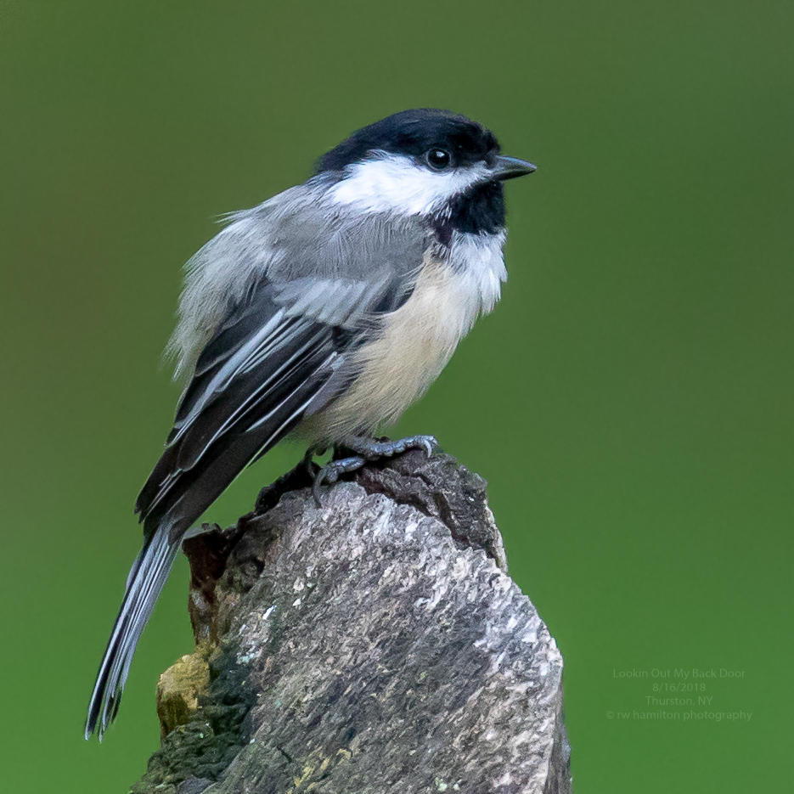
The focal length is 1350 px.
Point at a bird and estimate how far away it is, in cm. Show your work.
Location: (318, 329)
Endpoints: (85, 733), (471, 121)
Apparent size = √((471 - 85)² + (733 - 121)²) = 724 px
Real size ≈ 12.0 cm
Distance from the camera = focal length × real size / apparent size = 1350 × 12.0 / 724 = 22.4 cm
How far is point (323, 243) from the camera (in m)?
0.22
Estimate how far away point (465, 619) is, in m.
0.18
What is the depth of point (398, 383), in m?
0.23
